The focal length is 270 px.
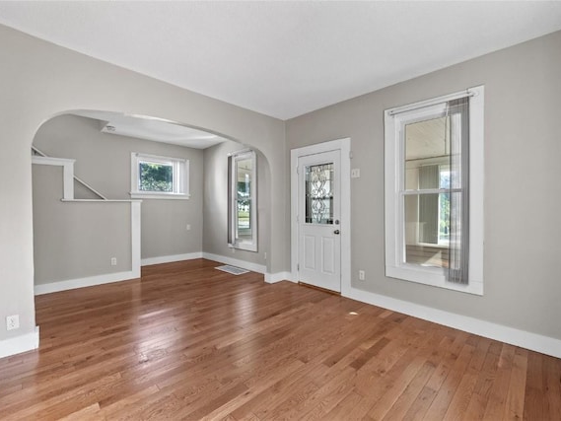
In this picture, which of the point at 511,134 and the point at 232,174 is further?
the point at 232,174

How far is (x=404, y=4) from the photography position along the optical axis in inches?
79.2

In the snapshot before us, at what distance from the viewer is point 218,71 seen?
3.06m

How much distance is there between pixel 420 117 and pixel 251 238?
12.2ft

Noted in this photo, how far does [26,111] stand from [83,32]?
85cm

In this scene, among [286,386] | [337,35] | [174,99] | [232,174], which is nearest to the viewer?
[286,386]

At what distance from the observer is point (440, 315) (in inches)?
114

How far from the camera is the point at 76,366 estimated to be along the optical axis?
218 centimetres

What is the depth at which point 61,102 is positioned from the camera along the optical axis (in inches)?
103

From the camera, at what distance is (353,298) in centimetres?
370

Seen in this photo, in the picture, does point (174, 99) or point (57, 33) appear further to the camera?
point (174, 99)

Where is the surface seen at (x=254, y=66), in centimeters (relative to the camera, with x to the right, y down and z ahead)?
(-27, -154, 294)

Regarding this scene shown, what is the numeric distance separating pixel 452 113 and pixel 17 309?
4.44 m

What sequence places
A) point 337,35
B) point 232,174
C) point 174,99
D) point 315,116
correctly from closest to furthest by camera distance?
point 337,35
point 174,99
point 315,116
point 232,174

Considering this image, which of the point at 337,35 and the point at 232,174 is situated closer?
the point at 337,35

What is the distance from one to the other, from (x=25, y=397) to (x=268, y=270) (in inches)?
123

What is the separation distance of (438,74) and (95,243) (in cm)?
530

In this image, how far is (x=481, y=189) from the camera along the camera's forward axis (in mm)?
2595

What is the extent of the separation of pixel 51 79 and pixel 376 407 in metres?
3.72

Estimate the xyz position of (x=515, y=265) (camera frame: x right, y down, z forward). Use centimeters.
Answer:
(215, 50, 243)

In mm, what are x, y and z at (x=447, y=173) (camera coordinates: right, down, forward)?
(1779, -398, 2859)

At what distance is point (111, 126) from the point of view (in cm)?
505

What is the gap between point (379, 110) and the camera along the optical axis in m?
3.42
